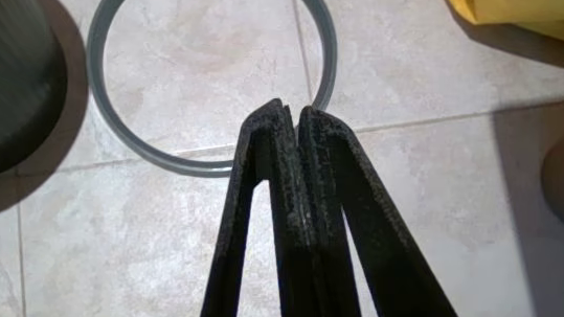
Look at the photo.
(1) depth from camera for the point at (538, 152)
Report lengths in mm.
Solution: 692 mm from the camera.
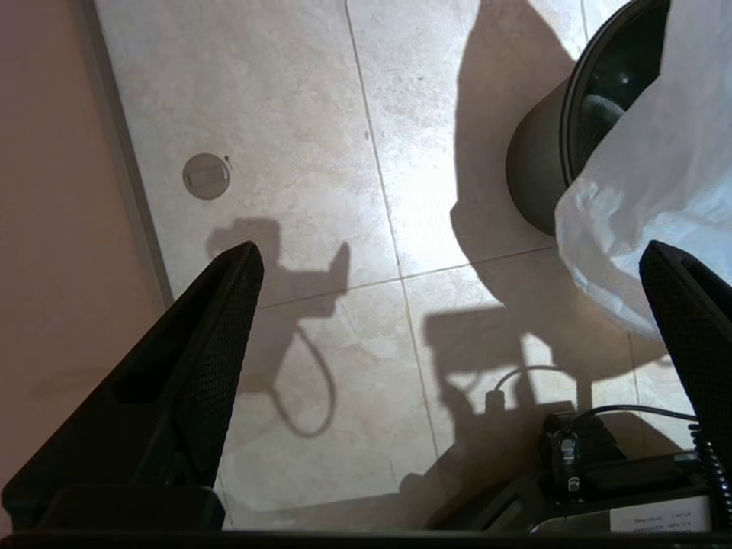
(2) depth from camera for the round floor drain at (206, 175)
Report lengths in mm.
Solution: 663 mm from the camera.
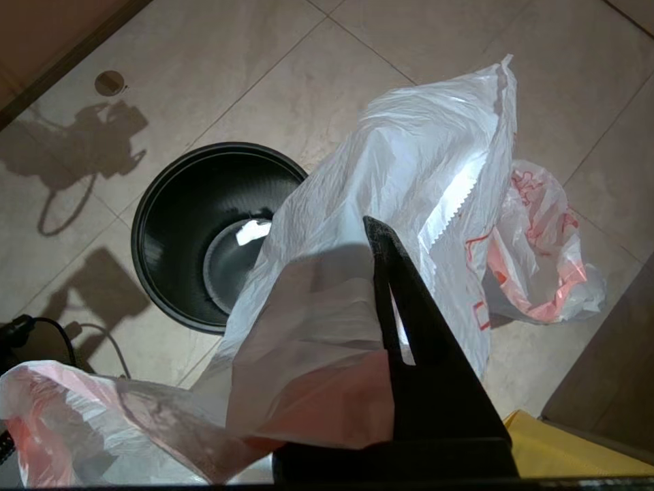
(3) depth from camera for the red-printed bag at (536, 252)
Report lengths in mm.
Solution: 583 mm from the camera.
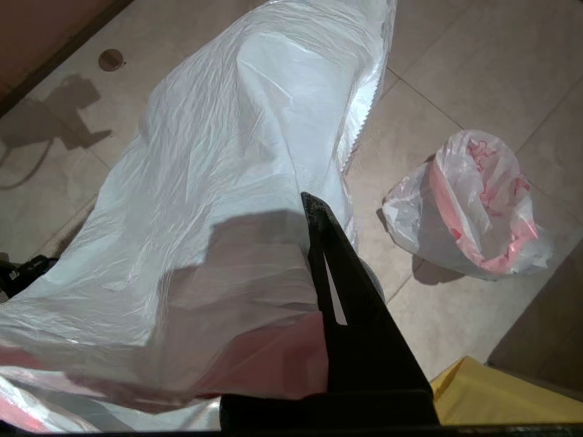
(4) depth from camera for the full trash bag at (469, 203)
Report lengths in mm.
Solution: 628 mm from the camera.
